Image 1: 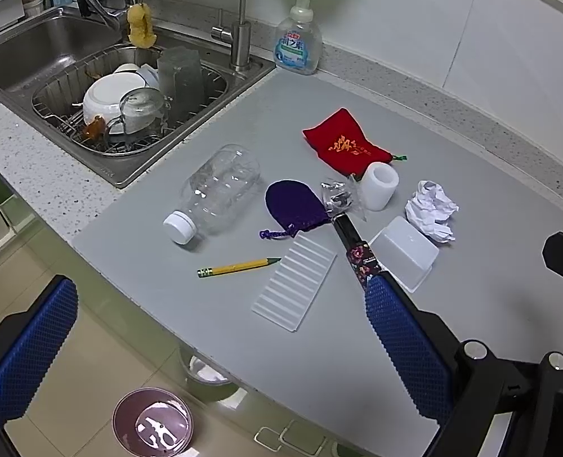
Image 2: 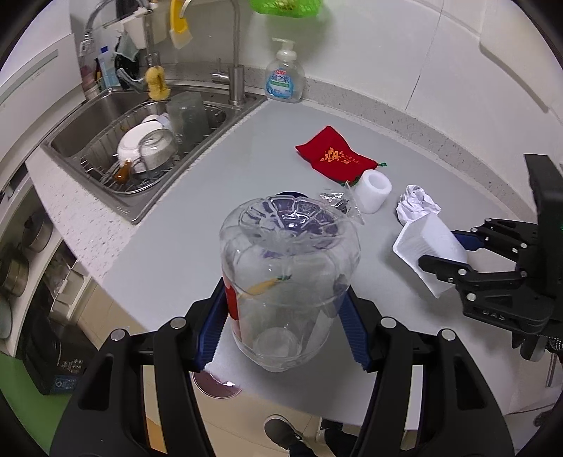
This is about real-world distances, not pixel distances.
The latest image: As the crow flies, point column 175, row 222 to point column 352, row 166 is 26.1 centimetres.
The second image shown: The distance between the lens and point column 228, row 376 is 16.6 centimetres.
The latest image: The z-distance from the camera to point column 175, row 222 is 24.8 centimetres.
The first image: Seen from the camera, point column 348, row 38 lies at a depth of 56.2 centimetres.
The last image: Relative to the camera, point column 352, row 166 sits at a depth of 30.2 centimetres.
